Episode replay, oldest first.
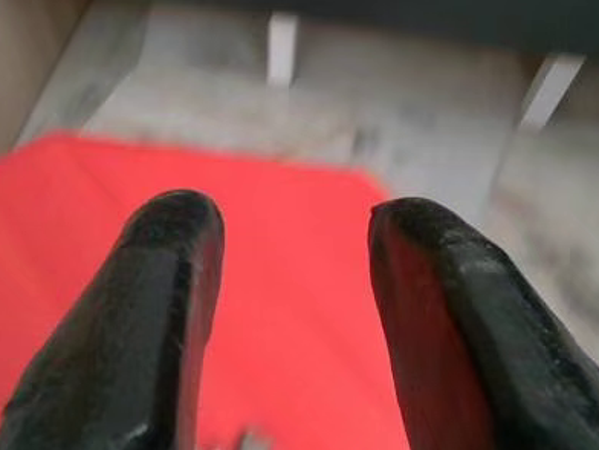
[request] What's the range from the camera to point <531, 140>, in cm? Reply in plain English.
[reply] The scene depth at point <531, 140> is 94.6 cm.
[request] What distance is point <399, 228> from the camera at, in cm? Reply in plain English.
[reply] The scene depth at point <399, 228> is 8.7 cm.
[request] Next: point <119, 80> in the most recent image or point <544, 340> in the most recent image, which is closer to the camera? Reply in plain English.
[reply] Depth-wise, of point <119, 80> in the most recent image and point <544, 340> in the most recent image, the nearer is point <544, 340> in the most recent image.
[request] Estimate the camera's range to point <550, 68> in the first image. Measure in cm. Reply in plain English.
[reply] Looking through the camera, point <550, 68> in the first image is about 86.4 cm away.
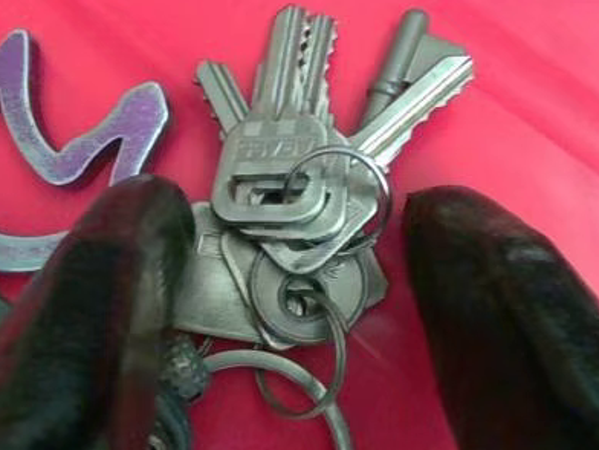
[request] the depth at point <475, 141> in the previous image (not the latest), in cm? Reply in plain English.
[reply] The distance from the camera to point <475, 141> in the previous image (not the latest) comes out to 93.6 cm.
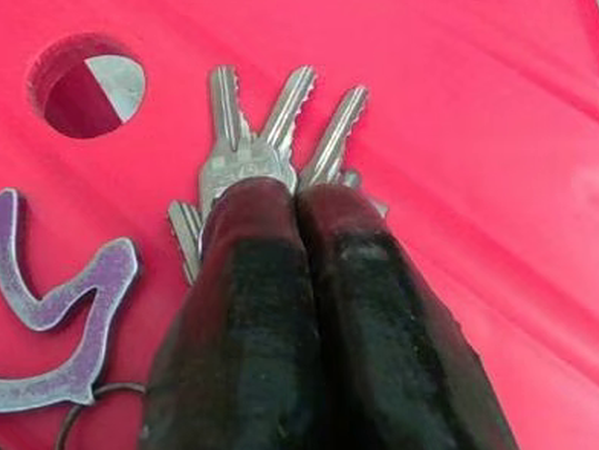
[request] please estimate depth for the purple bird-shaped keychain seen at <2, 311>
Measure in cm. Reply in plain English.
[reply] Seen from the camera, the purple bird-shaped keychain seen at <2, 311> lies at a depth of 12.1 cm.
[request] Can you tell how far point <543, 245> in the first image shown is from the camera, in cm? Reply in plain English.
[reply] The distance from the camera to point <543, 245> in the first image shown comes out to 85.7 cm.
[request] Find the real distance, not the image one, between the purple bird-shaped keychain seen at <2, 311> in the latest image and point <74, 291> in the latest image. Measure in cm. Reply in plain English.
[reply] The segment joining the purple bird-shaped keychain seen at <2, 311> in the latest image and point <74, 291> in the latest image has a length of 1.7 cm.
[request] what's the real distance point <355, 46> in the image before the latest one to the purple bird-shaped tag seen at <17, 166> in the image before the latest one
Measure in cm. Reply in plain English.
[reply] Point <355, 46> in the image before the latest one and the purple bird-shaped tag seen at <17, 166> in the image before the latest one are 6.7 cm apart.
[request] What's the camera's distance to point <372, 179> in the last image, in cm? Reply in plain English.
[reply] Relative to the camera, point <372, 179> in the last image sits at a depth of 12.4 cm.
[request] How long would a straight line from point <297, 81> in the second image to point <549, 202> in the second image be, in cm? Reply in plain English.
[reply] The real-world distance between point <297, 81> in the second image and point <549, 202> in the second image is approximately 4.8 cm.
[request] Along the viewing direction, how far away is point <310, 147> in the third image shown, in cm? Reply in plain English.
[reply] The estimated depth of point <310, 147> in the third image shown from the camera is 13.2 cm.
